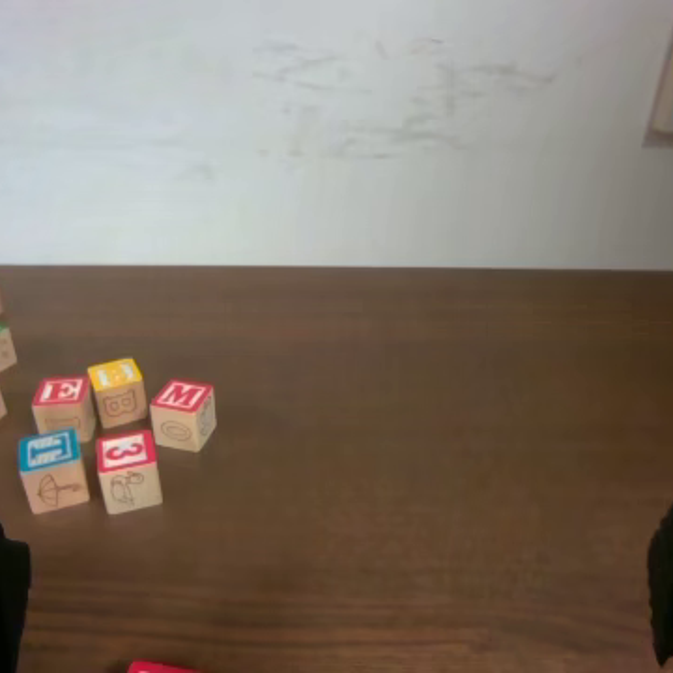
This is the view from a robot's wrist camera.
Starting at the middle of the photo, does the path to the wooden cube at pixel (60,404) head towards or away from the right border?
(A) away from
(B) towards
(A)
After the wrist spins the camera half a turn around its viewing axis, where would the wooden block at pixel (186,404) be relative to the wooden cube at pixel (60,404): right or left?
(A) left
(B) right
(A)
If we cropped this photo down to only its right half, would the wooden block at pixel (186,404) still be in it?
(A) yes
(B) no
(B)
